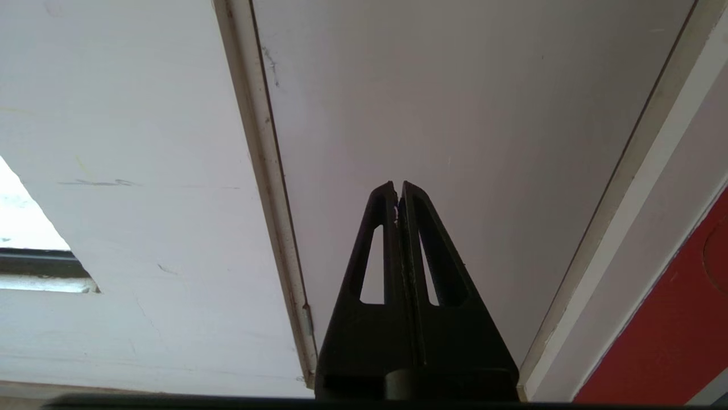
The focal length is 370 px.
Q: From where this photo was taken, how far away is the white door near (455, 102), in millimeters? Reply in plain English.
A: From the viewpoint of this photo, the white door near (455, 102) is 508 mm away.
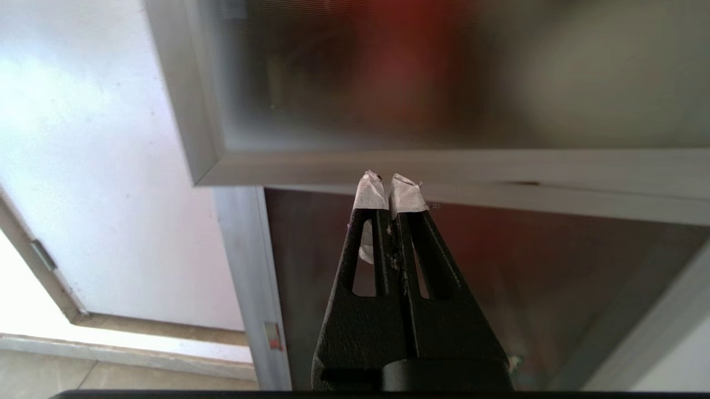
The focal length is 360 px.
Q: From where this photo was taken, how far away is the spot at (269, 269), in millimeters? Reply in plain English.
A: From the viewpoint of this photo, the spot at (269, 269) is 531 mm away.
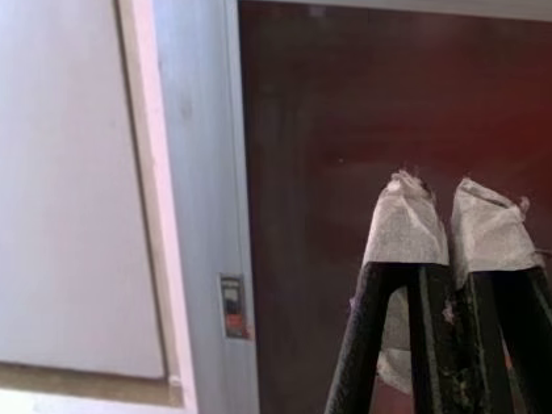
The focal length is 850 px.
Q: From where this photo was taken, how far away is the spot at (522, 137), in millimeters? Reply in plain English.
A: From the viewpoint of this photo, the spot at (522, 137) is 718 mm away.
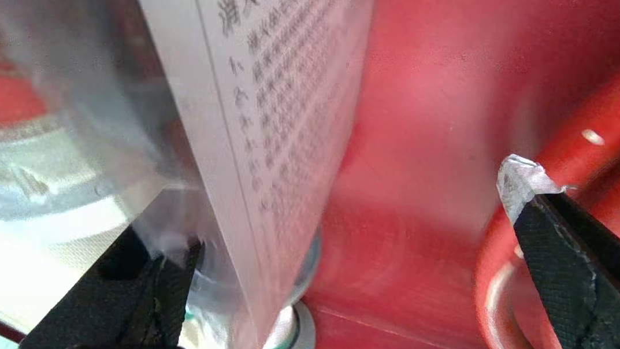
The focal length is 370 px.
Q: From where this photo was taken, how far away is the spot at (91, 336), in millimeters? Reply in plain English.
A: From the viewpoint of this photo, the spot at (91, 336) is 65 mm away.
